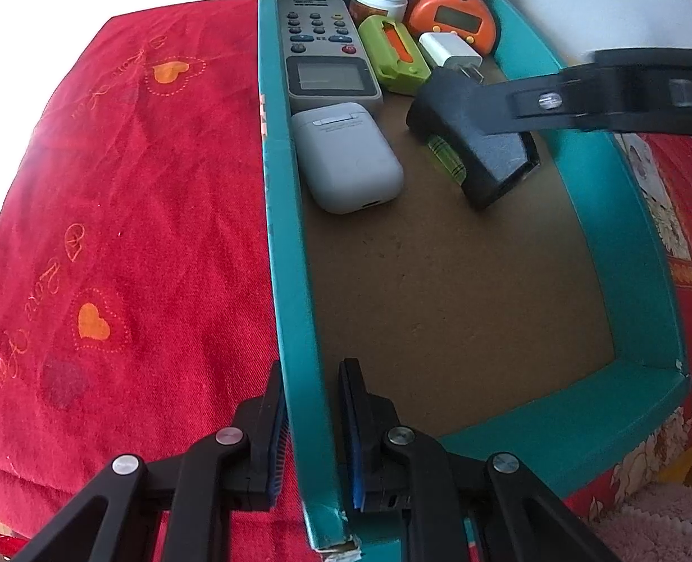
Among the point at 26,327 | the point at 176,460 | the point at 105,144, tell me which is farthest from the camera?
the point at 105,144

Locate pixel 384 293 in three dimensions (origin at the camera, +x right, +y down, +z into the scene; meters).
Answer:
(0.017, 0.006, 0.151)

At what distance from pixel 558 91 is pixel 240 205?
0.14 m

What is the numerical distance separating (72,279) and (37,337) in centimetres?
3.6

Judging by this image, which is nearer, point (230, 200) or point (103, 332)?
point (103, 332)

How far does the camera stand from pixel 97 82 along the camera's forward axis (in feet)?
0.56

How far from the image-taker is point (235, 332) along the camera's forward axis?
0.14 metres

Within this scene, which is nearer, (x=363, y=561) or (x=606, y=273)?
(x=363, y=561)

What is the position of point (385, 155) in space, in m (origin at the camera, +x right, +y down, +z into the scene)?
(0.019, -0.058, 0.153)

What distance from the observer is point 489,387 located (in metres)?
0.14

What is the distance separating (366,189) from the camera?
149mm

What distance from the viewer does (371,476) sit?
0.232 feet

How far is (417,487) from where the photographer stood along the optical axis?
6.3cm

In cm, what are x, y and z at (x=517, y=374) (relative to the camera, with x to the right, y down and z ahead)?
(8.4, 4.5, 14.9)

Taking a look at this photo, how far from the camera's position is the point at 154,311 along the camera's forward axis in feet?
0.43

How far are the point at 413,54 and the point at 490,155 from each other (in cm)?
10.0

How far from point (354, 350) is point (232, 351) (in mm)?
50

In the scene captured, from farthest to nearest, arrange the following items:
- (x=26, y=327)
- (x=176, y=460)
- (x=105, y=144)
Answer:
(x=105, y=144) > (x=26, y=327) > (x=176, y=460)

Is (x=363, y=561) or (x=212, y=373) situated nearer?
(x=363, y=561)

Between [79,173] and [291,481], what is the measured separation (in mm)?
195

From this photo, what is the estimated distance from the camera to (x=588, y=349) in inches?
6.26

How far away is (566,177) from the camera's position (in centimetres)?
18.6

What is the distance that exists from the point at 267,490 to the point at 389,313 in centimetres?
9.6
